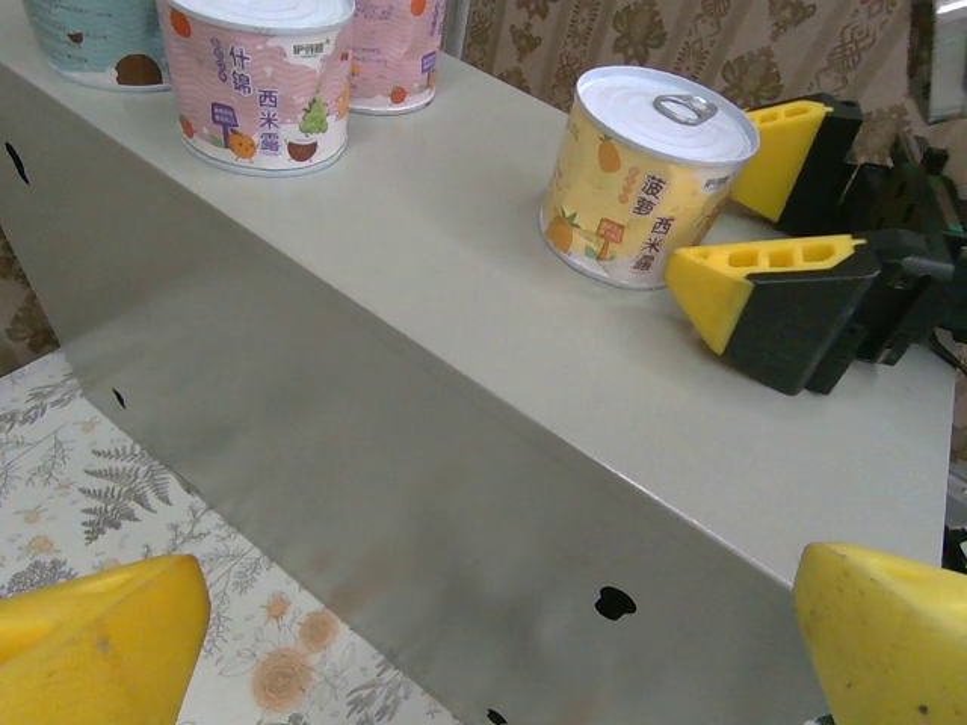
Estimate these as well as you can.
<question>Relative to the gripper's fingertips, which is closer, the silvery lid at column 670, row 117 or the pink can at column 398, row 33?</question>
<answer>the silvery lid</answer>
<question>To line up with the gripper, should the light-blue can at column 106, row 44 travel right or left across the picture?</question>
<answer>right</answer>
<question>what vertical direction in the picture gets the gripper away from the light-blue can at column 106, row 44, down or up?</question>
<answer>down</answer>
